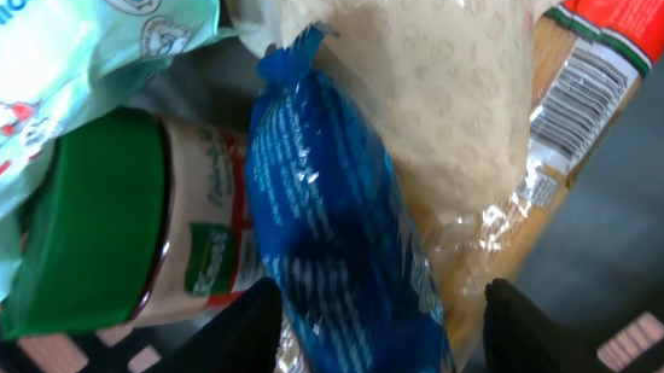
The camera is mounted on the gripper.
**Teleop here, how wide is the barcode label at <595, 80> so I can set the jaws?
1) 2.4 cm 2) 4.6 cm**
1)

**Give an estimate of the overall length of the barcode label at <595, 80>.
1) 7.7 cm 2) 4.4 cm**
2)

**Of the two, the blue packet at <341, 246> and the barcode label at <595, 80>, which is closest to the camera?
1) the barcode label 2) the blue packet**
2)

